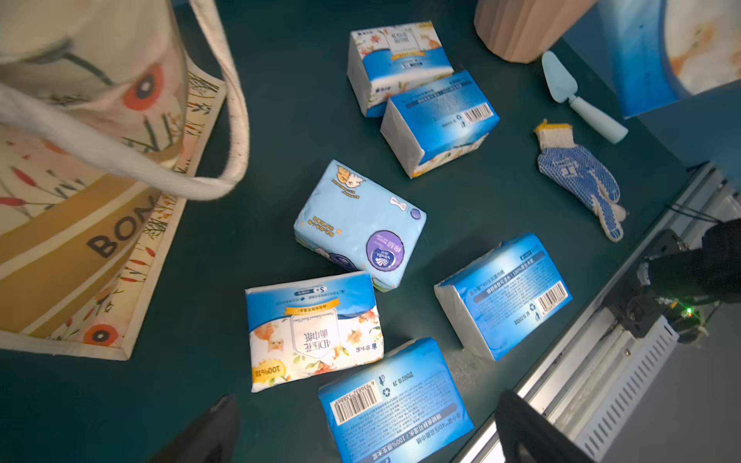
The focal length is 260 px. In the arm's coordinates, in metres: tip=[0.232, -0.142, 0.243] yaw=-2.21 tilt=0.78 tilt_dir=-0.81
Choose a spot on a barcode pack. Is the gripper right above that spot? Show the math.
Barcode pack: pixel (395, 404)
Where the gripper would land: (338, 352)
Error right in the image: about 0.056 m
Error up in the image: about -0.045 m
Image right, in the arm's axes = (cos(yaw), sin(yaw)) = (cos(-2.21), sin(-2.21)) = (-0.597, -0.803)
Image up, in the arm's axes = (-sin(yaw), cos(yaw)) = (0.803, -0.597)
Move = error right * image right + error up * image up = 0.056 * (-0.597, -0.803) + (-0.045) * (0.803, -0.597) = (-0.070, -0.018) m
Target = tip + move = (0.232, -0.142) + (-0.070, -0.018) = (0.162, -0.160) m
Length of the move = sqrt((-0.070)^2 + (-0.018)^2) = 0.072 m
Lined up (within 0.02 m)? 0.072 >= 0.02, so no
